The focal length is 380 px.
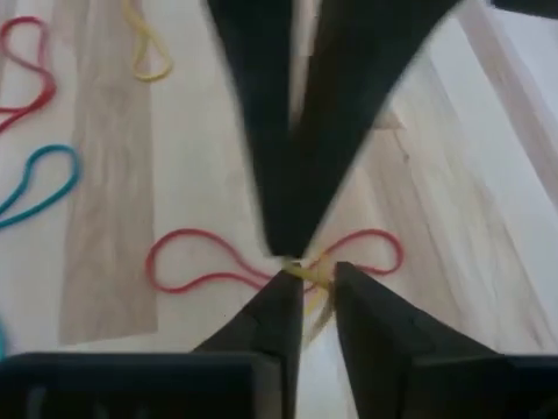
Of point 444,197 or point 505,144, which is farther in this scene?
point 505,144

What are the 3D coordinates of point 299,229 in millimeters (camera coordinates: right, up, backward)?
(5, -5, -90)

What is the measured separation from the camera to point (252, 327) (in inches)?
2.64

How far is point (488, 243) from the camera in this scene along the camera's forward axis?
23.7 cm

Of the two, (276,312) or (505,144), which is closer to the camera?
(276,312)

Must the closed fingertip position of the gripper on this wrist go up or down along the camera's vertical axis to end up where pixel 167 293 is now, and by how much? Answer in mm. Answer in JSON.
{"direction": "down", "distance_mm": 25}

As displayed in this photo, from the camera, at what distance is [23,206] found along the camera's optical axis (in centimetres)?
20.7

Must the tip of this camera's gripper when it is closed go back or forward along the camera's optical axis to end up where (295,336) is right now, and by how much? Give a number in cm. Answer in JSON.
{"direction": "back", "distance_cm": 3.9}

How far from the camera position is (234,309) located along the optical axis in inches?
7.82

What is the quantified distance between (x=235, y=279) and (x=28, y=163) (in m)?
0.138

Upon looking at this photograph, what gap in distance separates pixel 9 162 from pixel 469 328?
0.916 ft

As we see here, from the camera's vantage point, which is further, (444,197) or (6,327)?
(444,197)

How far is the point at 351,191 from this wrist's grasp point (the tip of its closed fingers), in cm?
13.9

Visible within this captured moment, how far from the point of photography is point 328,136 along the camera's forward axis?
8.1cm

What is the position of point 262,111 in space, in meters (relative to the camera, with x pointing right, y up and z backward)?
(-0.003, 0.020, -0.078)

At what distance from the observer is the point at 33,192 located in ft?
0.694

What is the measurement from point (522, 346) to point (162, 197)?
0.733 ft

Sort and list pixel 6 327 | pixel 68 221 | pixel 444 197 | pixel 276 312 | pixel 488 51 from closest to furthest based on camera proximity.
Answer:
pixel 276 312
pixel 6 327
pixel 68 221
pixel 444 197
pixel 488 51

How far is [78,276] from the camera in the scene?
7.69 inches

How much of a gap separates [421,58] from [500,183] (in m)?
0.120

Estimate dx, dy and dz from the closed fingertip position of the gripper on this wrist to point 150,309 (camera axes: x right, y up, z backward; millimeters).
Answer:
(-78, -32, -84)

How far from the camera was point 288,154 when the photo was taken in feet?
0.270

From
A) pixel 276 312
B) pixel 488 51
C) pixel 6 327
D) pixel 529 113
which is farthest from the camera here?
pixel 488 51

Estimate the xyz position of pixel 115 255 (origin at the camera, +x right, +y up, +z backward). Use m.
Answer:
(-0.087, -0.025, -0.202)

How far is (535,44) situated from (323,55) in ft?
1.183

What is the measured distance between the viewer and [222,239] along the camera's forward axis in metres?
0.215

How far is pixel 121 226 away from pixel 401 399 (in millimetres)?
185
